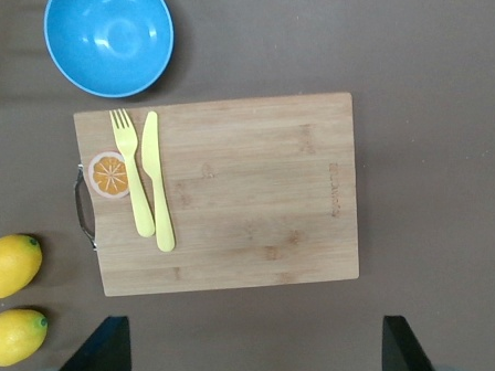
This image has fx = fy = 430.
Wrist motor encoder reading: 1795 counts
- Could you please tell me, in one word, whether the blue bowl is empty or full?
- Empty
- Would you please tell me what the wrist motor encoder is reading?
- The wrist motor encoder is reading 1795 counts.
- I'd like the real length of the cutting board at (x=248, y=192), please. Measure in centimetres.
- Estimated 34.5 centimetres.
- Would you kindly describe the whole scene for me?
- A wooden cutting board with a metal handle lies on a grey surface, with a yellow fork, a yellow knife and an orange slice on its left side. A blue bowl sits near the top, and two yellow lemons are at the left edge. The dark tips of the gripper show at the bottom of the picture.
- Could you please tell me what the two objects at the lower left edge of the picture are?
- Two yellow lemons
- Set the gripper width for the cutting board at (x=248, y=192): how wide is it, in centimetres?
- Probably around 23.6 centimetres.
